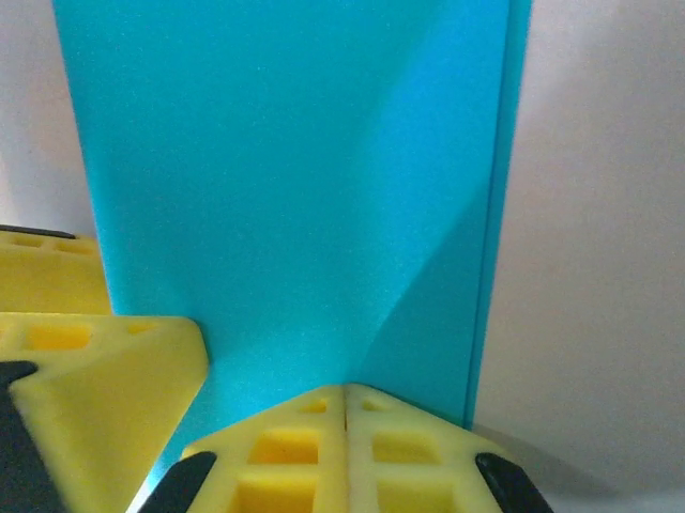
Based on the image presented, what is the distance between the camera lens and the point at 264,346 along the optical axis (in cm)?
9.7

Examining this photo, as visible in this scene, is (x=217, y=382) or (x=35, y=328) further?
(x=217, y=382)

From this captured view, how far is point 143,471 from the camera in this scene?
0.260ft

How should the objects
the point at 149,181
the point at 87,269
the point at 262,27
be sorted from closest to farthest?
1. the point at 262,27
2. the point at 149,181
3. the point at 87,269

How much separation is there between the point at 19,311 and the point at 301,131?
3.90 inches

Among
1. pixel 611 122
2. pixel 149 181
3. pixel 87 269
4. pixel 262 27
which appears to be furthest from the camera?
pixel 87 269

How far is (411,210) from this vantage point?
71 mm

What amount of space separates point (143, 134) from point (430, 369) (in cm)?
8.0

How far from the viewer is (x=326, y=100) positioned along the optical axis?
0.073 meters

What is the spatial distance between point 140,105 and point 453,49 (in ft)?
0.224

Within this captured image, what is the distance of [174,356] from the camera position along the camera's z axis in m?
0.087

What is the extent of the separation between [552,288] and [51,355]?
0.081 m

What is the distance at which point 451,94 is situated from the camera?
6.2 centimetres

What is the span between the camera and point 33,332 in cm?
7.7

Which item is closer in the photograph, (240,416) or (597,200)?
(597,200)

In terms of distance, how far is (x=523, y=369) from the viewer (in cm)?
6.8

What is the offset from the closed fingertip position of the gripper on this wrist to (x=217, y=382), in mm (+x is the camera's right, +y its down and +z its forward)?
(-31, -3, 9)

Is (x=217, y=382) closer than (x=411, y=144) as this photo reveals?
No

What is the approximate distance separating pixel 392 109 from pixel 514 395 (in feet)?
0.169

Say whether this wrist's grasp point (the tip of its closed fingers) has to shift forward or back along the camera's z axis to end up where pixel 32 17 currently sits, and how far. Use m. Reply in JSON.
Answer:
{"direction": "forward", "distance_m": 0.037}

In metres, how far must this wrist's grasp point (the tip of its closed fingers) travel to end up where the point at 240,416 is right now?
0.028

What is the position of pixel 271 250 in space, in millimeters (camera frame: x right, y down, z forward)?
(-15, -1, 89)

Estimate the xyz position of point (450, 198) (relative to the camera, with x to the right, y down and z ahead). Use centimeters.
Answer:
(1.7, -0.9, 6.7)

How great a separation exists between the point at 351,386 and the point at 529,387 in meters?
0.035

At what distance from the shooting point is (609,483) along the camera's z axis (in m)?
0.065

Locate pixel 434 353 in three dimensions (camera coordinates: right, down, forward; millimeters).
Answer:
(17, 18, 77)

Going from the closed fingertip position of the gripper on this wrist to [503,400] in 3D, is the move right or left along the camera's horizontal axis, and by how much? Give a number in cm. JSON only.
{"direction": "right", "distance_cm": 2.7}
